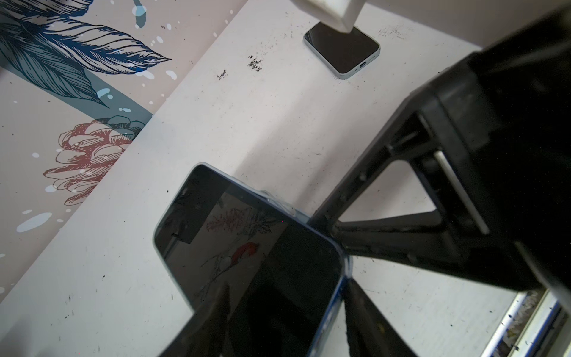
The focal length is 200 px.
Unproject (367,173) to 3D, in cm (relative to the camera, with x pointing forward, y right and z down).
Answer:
(8.0, 3.3, 0.0)

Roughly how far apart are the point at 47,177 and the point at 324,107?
0.651 metres

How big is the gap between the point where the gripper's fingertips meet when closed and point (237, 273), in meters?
0.035

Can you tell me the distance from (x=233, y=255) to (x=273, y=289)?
3.3cm

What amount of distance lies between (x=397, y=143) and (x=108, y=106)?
0.649m

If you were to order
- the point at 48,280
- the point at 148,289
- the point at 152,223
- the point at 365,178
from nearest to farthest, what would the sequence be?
the point at 365,178
the point at 148,289
the point at 152,223
the point at 48,280

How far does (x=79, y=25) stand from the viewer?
409 millimetres

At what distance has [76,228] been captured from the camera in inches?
19.18

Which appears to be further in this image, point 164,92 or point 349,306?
point 164,92

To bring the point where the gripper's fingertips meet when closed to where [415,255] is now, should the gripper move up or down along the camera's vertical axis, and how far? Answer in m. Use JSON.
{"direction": "up", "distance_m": 0.021}

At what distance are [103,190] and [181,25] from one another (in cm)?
44.1

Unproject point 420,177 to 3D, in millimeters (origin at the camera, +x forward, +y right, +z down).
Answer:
(72, 49, 1)

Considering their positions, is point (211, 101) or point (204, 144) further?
point (211, 101)

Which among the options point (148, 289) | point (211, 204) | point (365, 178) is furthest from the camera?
point (148, 289)

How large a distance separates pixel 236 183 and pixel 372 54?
0.300 meters

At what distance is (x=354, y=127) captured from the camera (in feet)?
0.942

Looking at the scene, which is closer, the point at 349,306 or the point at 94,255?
the point at 349,306

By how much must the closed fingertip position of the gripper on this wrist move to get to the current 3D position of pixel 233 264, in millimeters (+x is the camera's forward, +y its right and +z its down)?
(27, -30, 0)

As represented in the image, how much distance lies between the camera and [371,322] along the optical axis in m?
0.067

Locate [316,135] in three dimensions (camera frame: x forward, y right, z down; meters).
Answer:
(0.309, 0.049, -0.056)

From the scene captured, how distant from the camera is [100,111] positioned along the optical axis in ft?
1.596

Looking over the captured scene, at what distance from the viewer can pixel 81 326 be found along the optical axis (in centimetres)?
35.7

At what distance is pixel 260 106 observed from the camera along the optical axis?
0.385 meters

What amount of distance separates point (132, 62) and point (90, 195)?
1.107 ft

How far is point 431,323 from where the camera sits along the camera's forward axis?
0.594 feet

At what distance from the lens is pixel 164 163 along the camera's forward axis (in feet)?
1.451

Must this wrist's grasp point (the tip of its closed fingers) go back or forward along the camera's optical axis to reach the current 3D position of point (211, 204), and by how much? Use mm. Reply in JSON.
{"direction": "forward", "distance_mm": 53}
